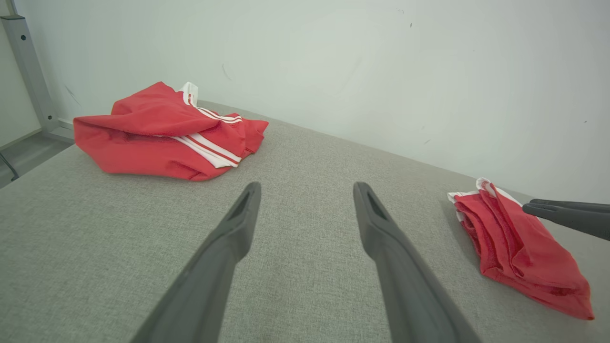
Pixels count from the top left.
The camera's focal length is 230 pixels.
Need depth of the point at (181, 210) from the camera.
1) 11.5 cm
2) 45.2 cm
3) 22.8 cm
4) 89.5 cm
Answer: 3) 22.8 cm
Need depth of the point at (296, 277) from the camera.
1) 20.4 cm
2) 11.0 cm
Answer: 1) 20.4 cm
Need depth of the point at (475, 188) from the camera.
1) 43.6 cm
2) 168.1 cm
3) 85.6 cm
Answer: 1) 43.6 cm
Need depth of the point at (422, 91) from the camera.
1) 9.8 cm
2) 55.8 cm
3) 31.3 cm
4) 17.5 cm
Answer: 2) 55.8 cm
